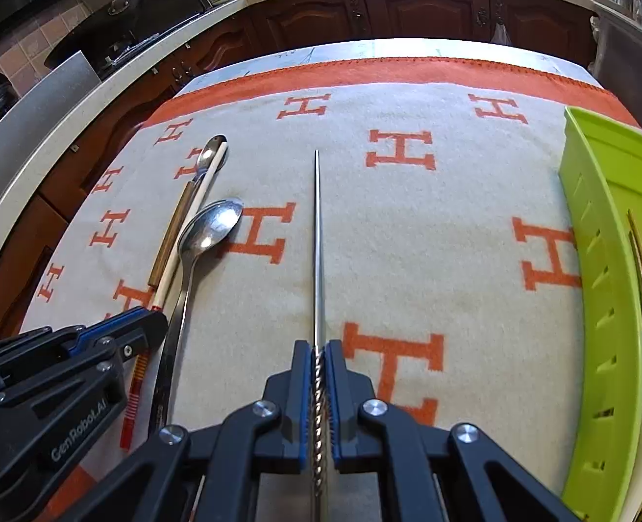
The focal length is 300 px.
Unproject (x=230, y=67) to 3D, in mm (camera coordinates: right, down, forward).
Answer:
(-152, -332, 418)

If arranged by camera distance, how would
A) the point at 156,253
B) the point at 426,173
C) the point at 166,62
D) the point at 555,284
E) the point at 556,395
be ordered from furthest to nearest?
1. the point at 166,62
2. the point at 156,253
3. the point at 426,173
4. the point at 555,284
5. the point at 556,395

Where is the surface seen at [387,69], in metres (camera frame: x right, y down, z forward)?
(0.071, -0.203, 0.266)

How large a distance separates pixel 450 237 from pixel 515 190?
2.33 inches

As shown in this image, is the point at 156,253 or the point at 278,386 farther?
the point at 156,253

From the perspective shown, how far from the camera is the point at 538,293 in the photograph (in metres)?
0.12

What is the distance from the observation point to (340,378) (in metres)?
0.09

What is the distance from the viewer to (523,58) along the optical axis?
0.835 ft

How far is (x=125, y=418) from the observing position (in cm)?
12.5

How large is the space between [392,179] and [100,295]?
23.0 cm

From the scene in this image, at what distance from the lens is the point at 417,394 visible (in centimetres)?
10.9

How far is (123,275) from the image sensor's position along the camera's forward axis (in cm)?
19.1

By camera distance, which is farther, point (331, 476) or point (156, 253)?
point (156, 253)

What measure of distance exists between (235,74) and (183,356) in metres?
0.41

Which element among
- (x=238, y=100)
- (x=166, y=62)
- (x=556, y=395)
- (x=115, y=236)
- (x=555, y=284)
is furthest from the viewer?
(x=166, y=62)

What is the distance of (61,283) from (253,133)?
0.24 metres

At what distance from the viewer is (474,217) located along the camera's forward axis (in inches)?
5.78

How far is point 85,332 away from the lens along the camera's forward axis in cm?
11.7

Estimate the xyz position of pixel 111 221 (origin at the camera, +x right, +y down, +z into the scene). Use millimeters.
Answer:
(-205, -41, 240)

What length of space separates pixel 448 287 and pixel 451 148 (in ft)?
0.34

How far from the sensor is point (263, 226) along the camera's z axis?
0.584ft

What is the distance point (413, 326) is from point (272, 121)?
0.21 metres

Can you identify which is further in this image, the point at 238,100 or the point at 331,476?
the point at 238,100
